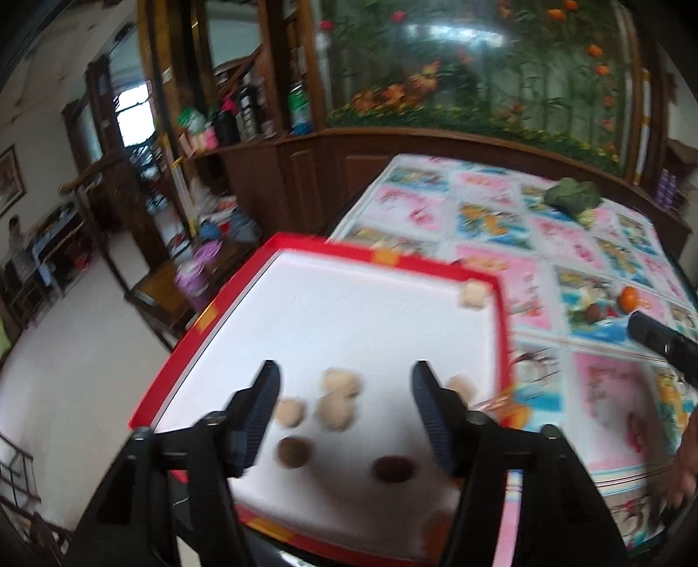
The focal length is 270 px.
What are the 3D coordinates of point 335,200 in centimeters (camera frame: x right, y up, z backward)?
(-6.2, 57.2, -155.8)

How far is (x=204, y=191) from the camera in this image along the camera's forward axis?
5.191 ft

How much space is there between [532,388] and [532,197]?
1.513 ft

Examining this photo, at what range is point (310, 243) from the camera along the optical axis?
30.5 cm

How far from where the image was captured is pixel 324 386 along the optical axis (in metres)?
0.180

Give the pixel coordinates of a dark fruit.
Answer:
[593, 312]

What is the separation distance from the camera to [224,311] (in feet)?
0.809

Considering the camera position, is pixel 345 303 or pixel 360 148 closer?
pixel 345 303

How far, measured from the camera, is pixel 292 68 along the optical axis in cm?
112.8

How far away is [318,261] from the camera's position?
310 mm

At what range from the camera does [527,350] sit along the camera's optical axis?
0.692 feet

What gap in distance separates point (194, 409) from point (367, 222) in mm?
323

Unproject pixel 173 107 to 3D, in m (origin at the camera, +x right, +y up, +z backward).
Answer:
(-1.218, 1.330, -1.247)

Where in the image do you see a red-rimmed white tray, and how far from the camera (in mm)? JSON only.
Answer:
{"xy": [443, 269], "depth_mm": 266}

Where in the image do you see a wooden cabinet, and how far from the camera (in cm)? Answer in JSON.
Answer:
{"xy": [305, 174], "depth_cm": 140.5}

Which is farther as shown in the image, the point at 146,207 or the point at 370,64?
the point at 370,64

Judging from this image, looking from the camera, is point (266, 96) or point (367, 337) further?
point (266, 96)

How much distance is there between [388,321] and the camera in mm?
244

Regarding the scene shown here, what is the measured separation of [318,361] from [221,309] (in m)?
0.110

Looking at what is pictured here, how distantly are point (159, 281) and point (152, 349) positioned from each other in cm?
68.9
